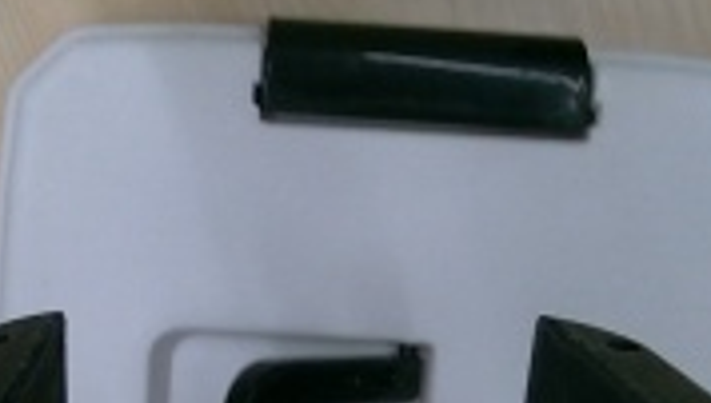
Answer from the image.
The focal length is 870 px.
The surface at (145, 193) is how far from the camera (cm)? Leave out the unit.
17.8

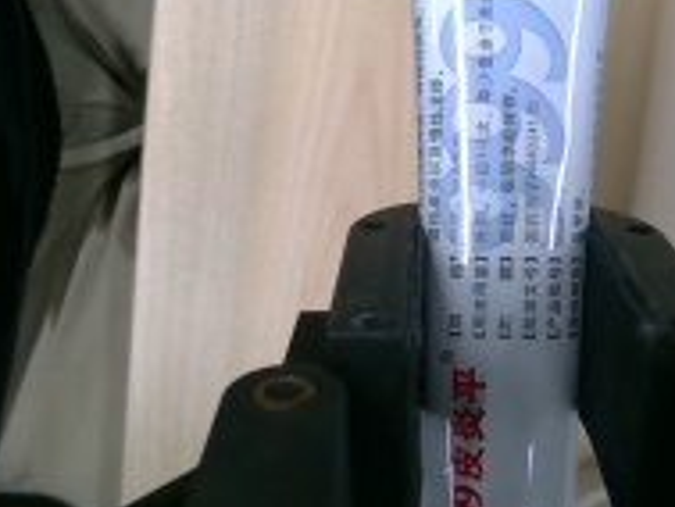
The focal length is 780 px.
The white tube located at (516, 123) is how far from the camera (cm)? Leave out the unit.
8.6

